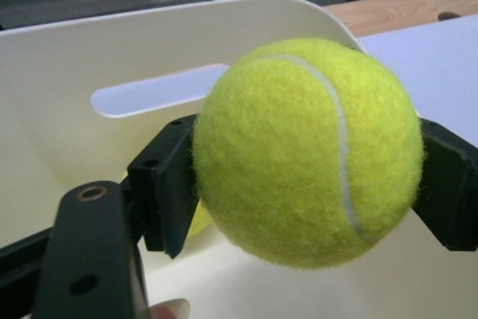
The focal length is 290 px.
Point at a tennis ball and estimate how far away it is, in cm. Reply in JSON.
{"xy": [307, 138], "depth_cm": 7.2}
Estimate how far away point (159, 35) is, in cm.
14.3
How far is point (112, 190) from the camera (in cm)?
7.4
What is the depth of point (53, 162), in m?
0.162
